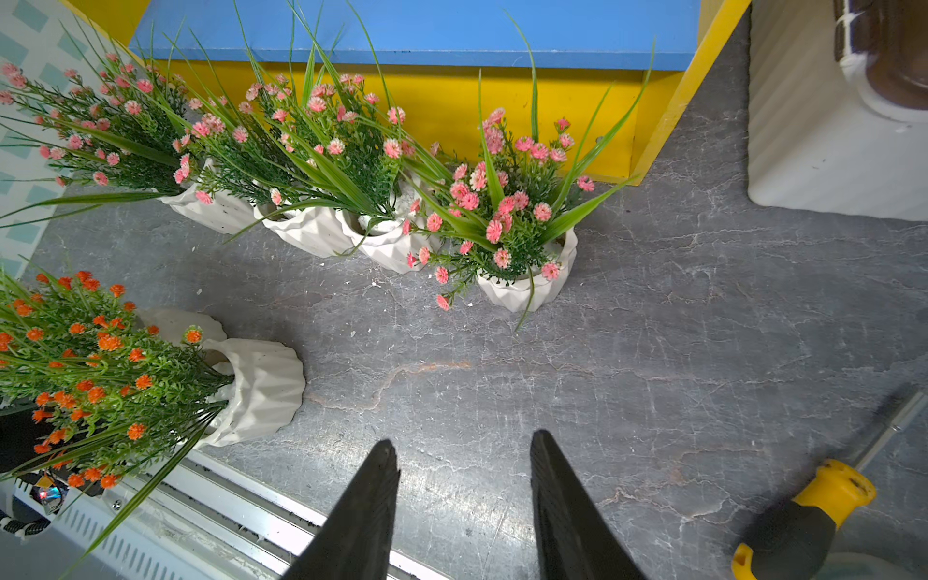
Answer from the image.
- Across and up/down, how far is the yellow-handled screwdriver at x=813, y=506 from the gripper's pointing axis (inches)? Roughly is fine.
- It's 10 inches to the right and 6 inches down.
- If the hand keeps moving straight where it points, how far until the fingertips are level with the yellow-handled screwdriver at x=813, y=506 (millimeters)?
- 76 millimeters along the approach axis.
